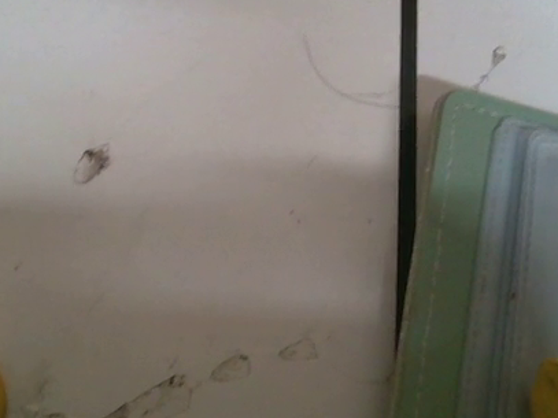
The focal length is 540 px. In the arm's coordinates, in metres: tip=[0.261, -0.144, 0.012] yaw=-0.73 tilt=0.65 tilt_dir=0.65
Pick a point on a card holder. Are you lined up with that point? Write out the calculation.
Card holder: pixel (446, 320)
Where the gripper would land if lowered vertically: (260, 375)
Offset right in the image ≈ 0.035 m
Offset up in the image ≈ 0.010 m
Image right, in the arm's axes = (cos(yaw), sin(yaw)) = (cos(-0.73), sin(-0.73)) = (0.745, -0.667)
Image up, in the arm's axes = (-sin(yaw), cos(yaw)) = (0.667, 0.745)
Move = offset right × image right + offset up × image up = 0.035 × (0.745, -0.667) + 0.010 × (0.667, 0.745) = (0.033, -0.016) m
New position = tip + move = (0.261, -0.144) + (0.033, -0.016) = (0.294, -0.160) m
Distance to move = √(0.033² + (-0.016)²) = 0.037 m
Lined up (within 0.02 m)? 0.037 ≥ 0.02, so no
